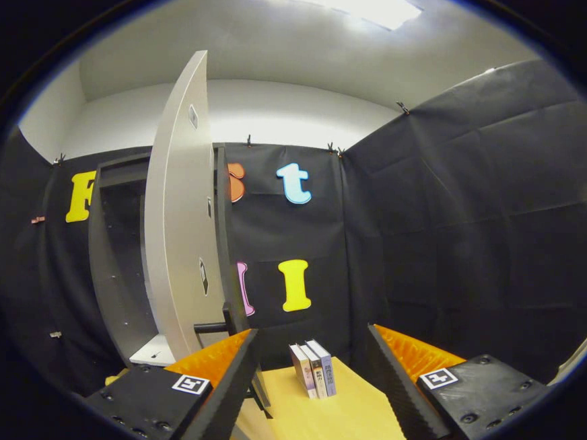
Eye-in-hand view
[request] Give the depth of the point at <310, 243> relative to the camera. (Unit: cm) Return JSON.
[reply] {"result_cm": 102.5}
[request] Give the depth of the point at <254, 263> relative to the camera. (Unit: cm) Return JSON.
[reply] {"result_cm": 93.1}
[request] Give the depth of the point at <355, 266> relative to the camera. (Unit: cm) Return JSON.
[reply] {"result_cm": 100.1}
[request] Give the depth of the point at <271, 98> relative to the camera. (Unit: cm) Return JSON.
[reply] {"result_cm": 140.3}
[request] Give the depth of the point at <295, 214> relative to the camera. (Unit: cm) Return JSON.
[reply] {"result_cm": 104.1}
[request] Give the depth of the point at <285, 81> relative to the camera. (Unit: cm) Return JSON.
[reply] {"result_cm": 161.2}
